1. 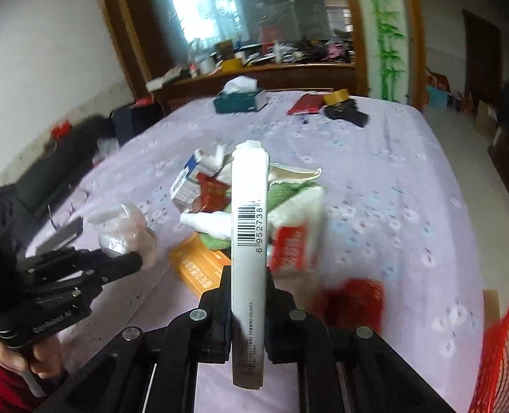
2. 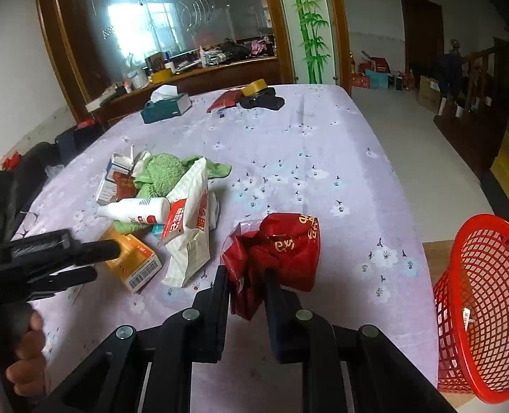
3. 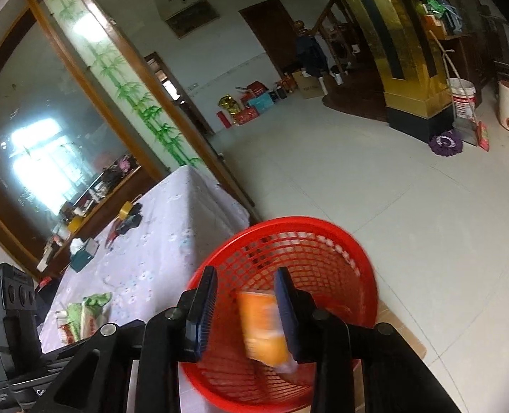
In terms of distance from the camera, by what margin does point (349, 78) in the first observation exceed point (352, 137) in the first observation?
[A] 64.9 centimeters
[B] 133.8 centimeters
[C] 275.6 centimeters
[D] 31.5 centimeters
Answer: D
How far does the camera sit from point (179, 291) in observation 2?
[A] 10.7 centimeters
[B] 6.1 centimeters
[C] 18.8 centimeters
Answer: C
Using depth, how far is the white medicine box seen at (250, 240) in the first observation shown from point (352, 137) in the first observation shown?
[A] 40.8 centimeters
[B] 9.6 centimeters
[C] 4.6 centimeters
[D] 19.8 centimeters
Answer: A
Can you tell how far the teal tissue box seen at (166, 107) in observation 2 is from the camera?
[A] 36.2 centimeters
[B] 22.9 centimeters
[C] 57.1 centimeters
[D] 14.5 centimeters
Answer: C
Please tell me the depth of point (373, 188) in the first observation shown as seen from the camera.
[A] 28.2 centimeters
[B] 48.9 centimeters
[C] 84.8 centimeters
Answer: A
